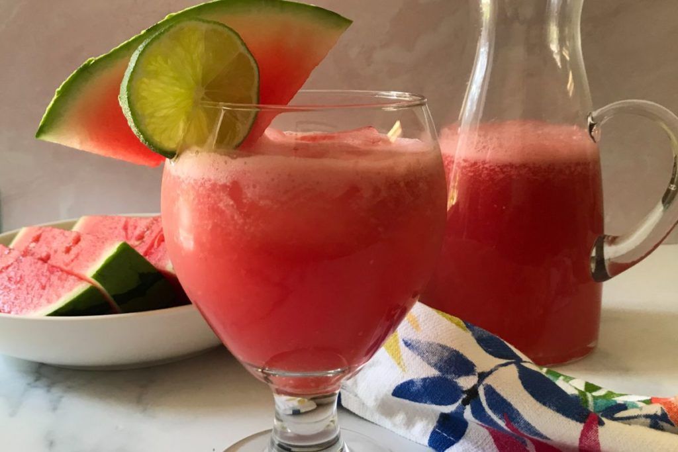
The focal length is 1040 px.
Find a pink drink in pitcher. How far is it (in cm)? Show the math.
Pixel: (524, 235)
Edges: (511, 121), (533, 359)
Size in pixels = √((533 − 511)² + (359 − 121)²) = 239 px
Actual size ≈ 11.1 cm
Depth = focal length × actual size ÷ size in pixels = 1040 × 11.1 ÷ 239 = 48.3 cm
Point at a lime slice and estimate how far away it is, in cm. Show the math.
Pixel: (188, 85)
Edges: (131, 126), (247, 50)
Size in pixels = √((247 − 131)² + (126 − 50)²) = 139 px
Actual size ≈ 5.1 cm
Depth = focal length × actual size ÷ size in pixels = 1040 × 5.1 ÷ 139 = 38.2 cm
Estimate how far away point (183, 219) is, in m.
0.39
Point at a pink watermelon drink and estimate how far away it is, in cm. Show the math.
Pixel: (304, 243)
Edges: (174, 263), (443, 221)
Size in pixels = √((443 − 174)² + (263 − 221)²) = 272 px
Actual size ≈ 9.9 cm
Depth = focal length × actual size ÷ size in pixels = 1040 × 9.9 ÷ 272 = 37.9 cm
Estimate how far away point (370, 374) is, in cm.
44.8
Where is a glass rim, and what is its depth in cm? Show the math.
Pixel: (349, 93)
Edges: (201, 106), (425, 97)
Size in pixels = √((425 − 201)² + (106 − 97)²) = 224 px
Actual size ≈ 8.7 cm
Depth = focal length × actual size ÷ size in pixels = 1040 × 8.7 ÷ 224 = 40.4 cm
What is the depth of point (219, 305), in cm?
39.3
